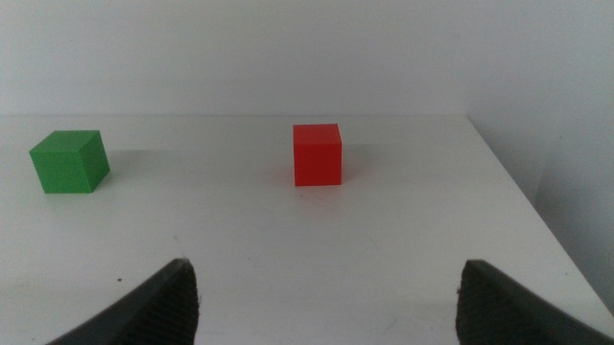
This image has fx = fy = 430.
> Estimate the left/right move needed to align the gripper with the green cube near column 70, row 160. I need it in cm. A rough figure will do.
25 cm to the left
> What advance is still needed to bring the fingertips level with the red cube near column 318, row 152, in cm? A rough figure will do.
32 cm
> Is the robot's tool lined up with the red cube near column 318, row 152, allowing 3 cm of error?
no
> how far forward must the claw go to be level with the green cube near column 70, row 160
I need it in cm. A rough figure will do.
32 cm
